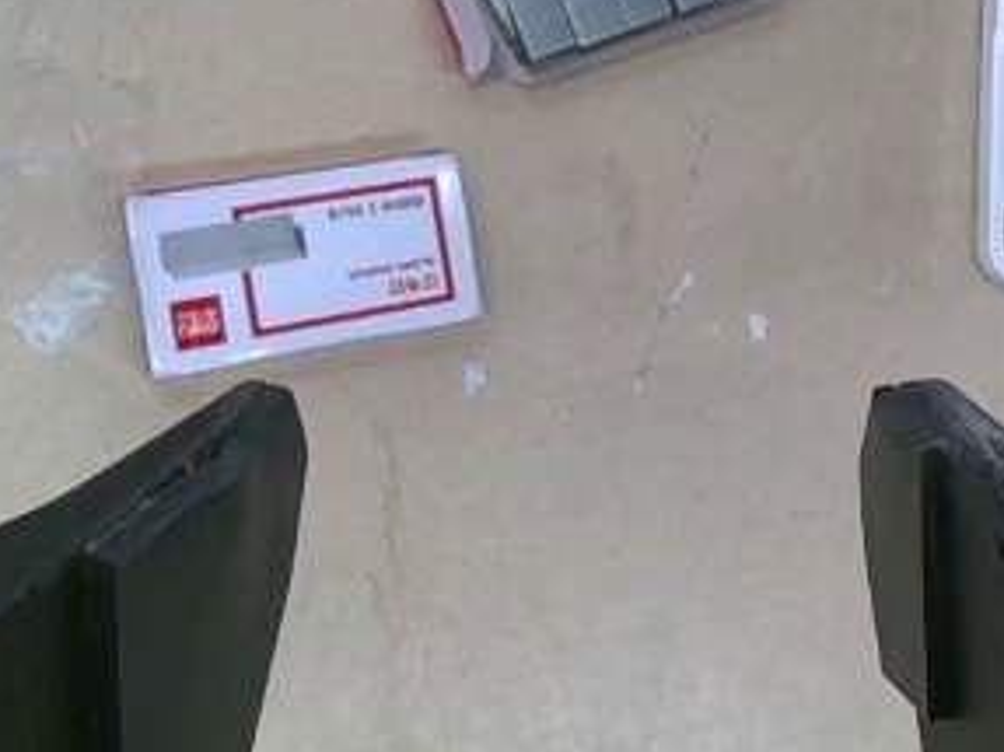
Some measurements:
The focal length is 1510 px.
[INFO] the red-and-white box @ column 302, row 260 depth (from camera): 30.8 centimetres
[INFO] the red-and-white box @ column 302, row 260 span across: 3.5 centimetres
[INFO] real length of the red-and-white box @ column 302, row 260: 6.7 centimetres
